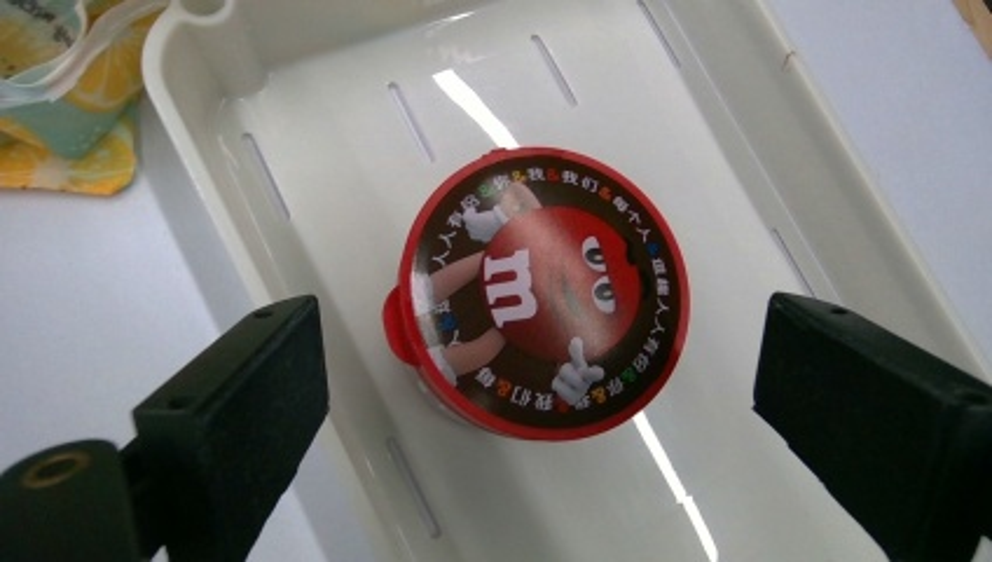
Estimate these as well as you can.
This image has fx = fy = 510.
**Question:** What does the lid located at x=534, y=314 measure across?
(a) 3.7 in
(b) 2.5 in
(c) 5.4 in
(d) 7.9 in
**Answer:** (b)

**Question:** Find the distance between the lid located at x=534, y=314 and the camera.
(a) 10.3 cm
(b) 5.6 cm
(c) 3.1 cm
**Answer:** (a)

